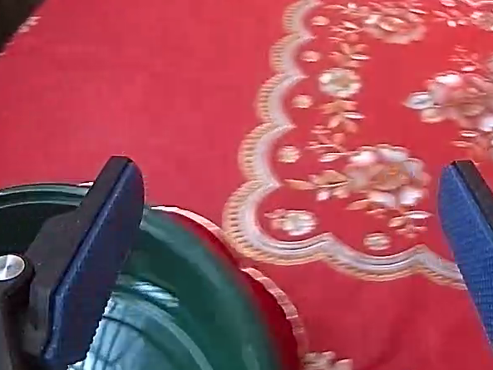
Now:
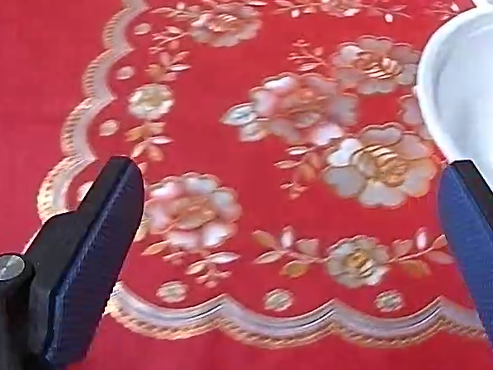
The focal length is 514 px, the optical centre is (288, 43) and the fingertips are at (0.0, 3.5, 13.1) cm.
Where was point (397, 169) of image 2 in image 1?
out of view
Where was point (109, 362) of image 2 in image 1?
[322, 301]
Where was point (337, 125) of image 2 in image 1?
out of view
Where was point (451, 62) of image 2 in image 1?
out of view
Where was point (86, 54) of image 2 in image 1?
[267, 36]
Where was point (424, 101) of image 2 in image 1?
out of view
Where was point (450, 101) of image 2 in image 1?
out of view
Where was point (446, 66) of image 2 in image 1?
out of view
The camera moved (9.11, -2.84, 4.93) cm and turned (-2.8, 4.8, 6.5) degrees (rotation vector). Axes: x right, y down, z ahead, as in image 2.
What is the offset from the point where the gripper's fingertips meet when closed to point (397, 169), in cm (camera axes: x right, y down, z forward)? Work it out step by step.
Match in image 1: out of view, so can't triangulate
Depth ≈ 27.2 cm
Right of the camera ≈ 5.9 cm
Down from the camera ≈ 6.9 cm
From the fingertips = (right, down, depth) - fingertips = (5.9, 6.9, 27.2) - (0.0, 3.5, 13.1) = (5.9, 3.4, 14.1) cm
If I closed now, would that point be between the fingertips? no
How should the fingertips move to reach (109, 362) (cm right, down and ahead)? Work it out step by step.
Match in image 1: (322, 301)
Lens distortion: too large to triangulate
Depth ≈ 18.9 cm
Right of the camera ≈ -8.1 cm
Down from the camera ≈ 14.4 cm
From the fingertips = (right, down, depth) - fingertips = (-8.1, 14.4, 18.9) - (0.0, 3.5, 13.1) = (-8.1, 10.9, 5.8) cm
If I closed now, would that point be between the fingertips? no
